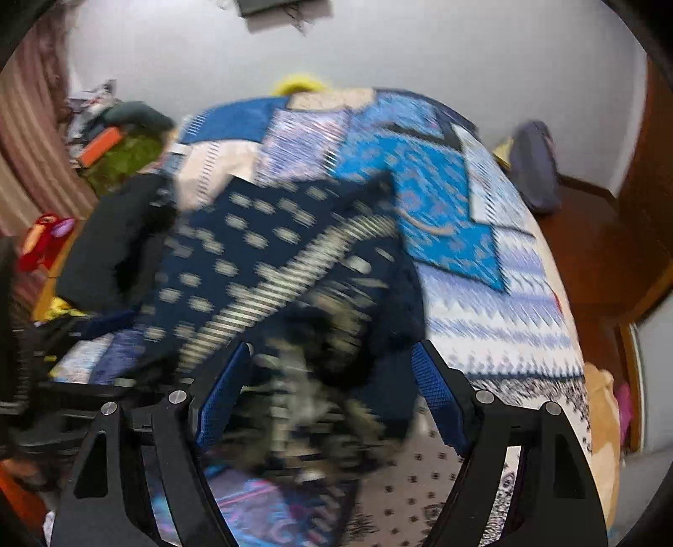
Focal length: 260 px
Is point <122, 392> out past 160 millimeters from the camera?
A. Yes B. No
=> B
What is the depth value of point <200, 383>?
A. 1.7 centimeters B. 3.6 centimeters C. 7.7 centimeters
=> C
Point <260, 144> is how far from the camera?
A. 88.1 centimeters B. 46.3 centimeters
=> B
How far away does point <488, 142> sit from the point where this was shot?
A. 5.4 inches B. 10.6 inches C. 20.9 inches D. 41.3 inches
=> D
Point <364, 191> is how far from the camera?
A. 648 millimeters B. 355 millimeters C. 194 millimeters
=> C
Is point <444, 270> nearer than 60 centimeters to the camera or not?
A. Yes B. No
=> A
